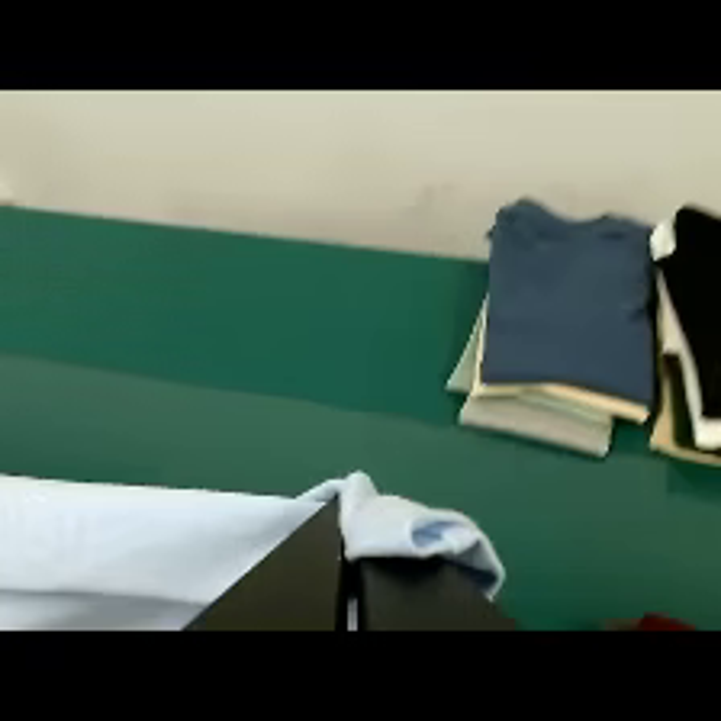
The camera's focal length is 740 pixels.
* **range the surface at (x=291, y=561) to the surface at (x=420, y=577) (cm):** 2
